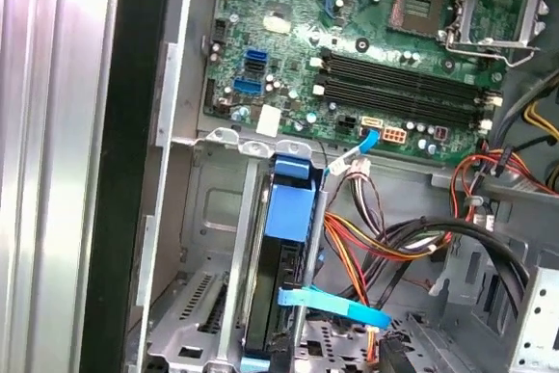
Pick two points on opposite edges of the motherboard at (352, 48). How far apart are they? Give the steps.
Physical span ≈ 24.7 cm
Edge pixels: (213, 26), (504, 73)
Span in pixels = sqrt((504 - 213)^2 + (73 - 26)^2) = 295 px
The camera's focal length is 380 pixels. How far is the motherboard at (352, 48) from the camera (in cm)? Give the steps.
Depth = focal length * physical span / span in pixels = 380 * 24.7 / 295 = 31.8 cm
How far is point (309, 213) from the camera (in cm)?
19.2
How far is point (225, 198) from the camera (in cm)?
34.4
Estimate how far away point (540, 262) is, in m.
0.245
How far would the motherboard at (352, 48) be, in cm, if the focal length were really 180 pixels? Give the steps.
Depth = focal length * physical span / span in pixels = 180 * 24.7 / 295 = 15.1 cm
